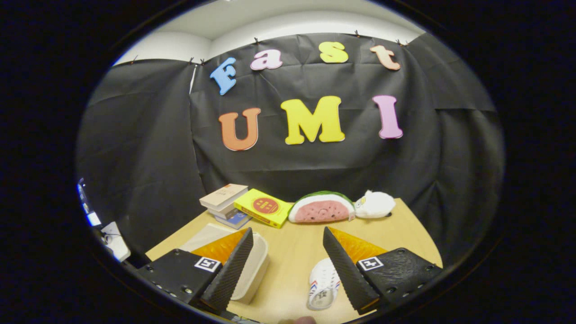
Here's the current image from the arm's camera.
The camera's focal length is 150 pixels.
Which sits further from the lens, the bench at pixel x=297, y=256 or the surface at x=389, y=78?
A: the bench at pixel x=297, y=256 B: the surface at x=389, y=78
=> B
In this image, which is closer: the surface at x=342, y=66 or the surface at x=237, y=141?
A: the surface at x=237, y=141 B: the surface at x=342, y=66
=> B
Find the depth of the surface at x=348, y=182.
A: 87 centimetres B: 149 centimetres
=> A
